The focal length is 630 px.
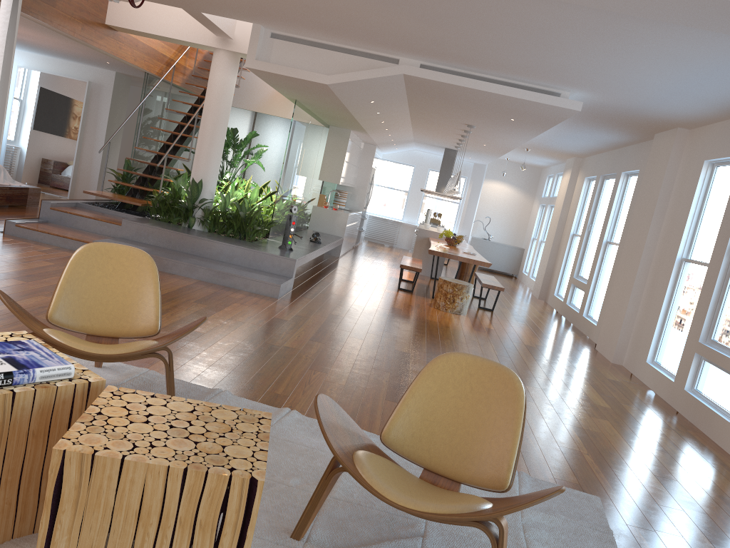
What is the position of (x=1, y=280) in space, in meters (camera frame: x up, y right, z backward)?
(-0.05, -2.87, -4.99)

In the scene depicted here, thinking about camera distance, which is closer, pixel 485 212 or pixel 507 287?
pixel 507 287

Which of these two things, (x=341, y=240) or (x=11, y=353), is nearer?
(x=11, y=353)

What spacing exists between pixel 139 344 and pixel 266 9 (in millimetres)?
3905

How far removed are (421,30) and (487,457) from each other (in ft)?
12.9

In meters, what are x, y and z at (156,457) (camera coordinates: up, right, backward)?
(-0.49, -0.56, -1.69)

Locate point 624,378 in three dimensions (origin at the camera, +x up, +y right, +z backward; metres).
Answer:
(-1.08, 2.69, -6.56)

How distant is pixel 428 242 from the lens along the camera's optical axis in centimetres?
1158

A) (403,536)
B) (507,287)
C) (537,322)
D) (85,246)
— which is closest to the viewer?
(403,536)

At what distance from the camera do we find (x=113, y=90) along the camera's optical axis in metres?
11.1

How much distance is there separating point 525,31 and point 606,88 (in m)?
1.58

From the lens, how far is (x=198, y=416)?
6.62 feet

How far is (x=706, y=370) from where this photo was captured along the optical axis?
5.50 metres

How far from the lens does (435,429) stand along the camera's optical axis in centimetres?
261

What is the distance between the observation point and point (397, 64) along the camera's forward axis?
6493 mm

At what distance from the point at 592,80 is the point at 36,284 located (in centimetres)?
507

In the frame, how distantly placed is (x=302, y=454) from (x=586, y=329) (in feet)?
22.2

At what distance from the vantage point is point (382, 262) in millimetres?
12181

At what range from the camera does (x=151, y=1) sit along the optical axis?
21.2ft

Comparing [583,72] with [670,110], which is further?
[670,110]

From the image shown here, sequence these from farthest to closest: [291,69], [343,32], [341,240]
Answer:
[341,240] > [291,69] > [343,32]

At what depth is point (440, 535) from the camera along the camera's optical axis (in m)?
2.61

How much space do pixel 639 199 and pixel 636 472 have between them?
454 centimetres
